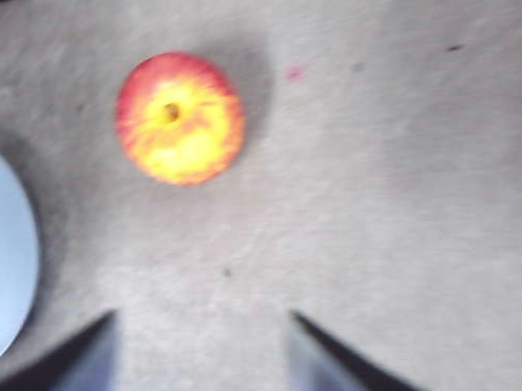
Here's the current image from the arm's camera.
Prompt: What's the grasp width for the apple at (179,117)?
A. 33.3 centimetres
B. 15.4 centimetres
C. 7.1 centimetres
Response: C.

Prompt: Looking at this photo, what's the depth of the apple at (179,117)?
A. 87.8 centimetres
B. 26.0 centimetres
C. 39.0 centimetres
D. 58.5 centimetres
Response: B.

